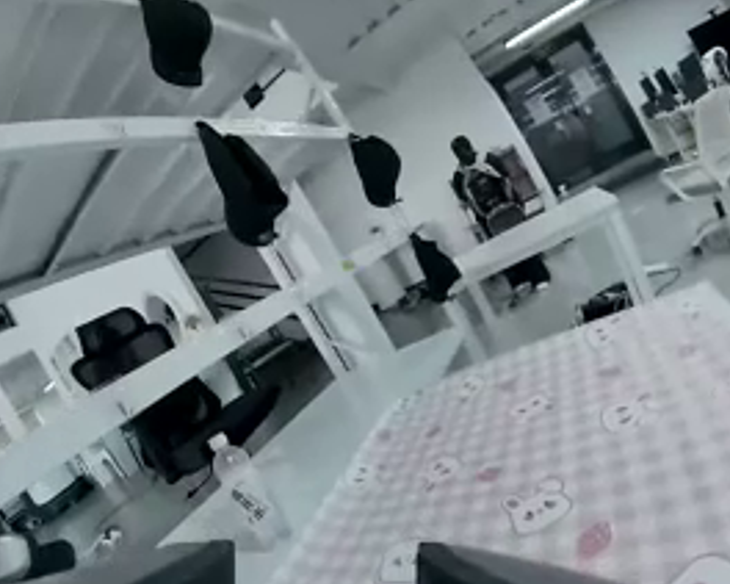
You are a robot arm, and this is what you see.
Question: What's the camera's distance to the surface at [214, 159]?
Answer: Roughly 787 millimeters from the viewpoint.

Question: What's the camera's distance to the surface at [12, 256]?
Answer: Roughly 790 millimeters from the viewpoint.

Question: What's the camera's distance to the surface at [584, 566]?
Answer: Roughly 324 millimeters from the viewpoint.

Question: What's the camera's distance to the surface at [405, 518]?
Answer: Roughly 545 millimeters from the viewpoint.

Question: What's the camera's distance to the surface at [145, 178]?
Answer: Roughly 903 millimeters from the viewpoint.

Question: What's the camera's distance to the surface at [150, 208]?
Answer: Roughly 1085 millimeters from the viewpoint.

